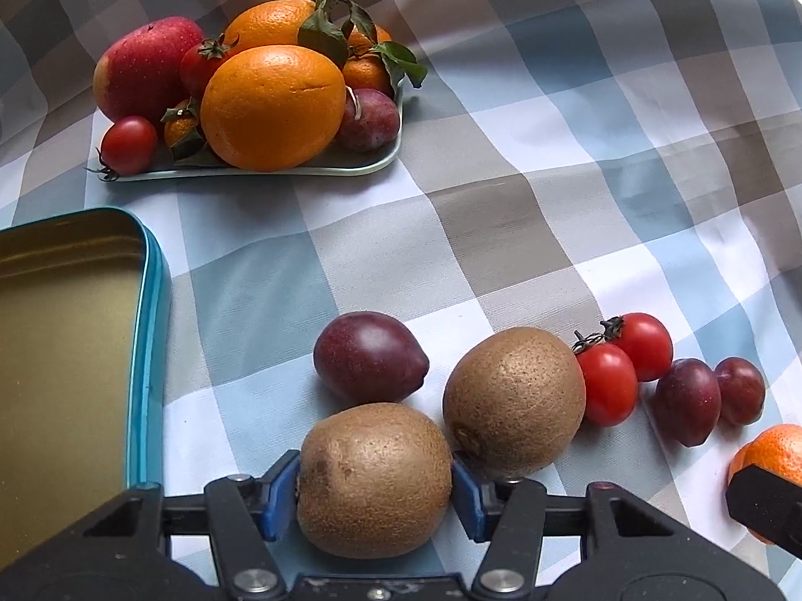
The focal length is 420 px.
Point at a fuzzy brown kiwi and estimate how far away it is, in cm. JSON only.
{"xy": [375, 479], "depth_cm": 12.0}
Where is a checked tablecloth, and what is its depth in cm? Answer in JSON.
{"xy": [485, 224], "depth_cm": 21.0}
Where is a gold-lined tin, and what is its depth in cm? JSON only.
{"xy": [33, 349], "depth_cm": 16.7}
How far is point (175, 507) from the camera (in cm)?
9.1
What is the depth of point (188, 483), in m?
0.156
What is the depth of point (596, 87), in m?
0.234
